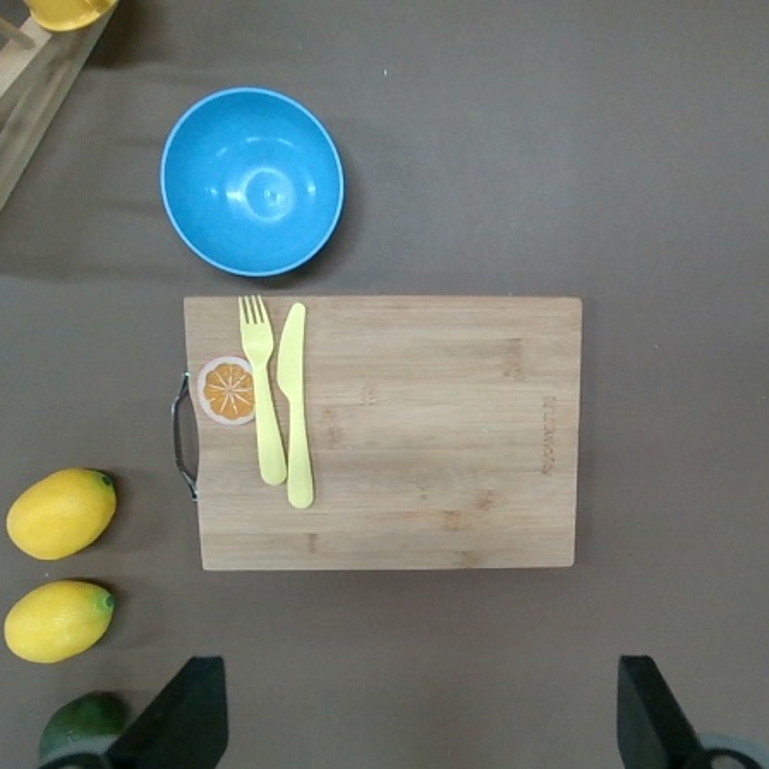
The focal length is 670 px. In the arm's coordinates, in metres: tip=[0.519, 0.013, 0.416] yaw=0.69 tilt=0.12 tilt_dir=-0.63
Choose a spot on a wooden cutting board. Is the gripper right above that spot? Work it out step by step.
Wooden cutting board: pixel (443, 399)
Where the gripper would land: (438, 395)
Offset right in the picture ≈ 0.004 m
Offset up in the picture ≈ -0.002 m
Picture right, in the arm's axes = (cos(yaw), sin(yaw)) = (cos(0.69), sin(0.69)) = (0.771, 0.637)
Picture up, in the arm's axes = (-sin(yaw), cos(yaw)) = (-0.637, 0.771)
Move = offset right · picture right + offset up · picture up = 0.004 · (0.771, 0.637) + (-0.002) · (-0.637, 0.771) = (0.004, 0.001) m
Goal = tip + move = (0.519, 0.013) + (0.004, 0.001) = (0.523, 0.014) m
Length of the move = √(0.004² + 0.001²) = 0.004 m
Lined up (within 0.02 m)? 0.004 < 0.02, so yes
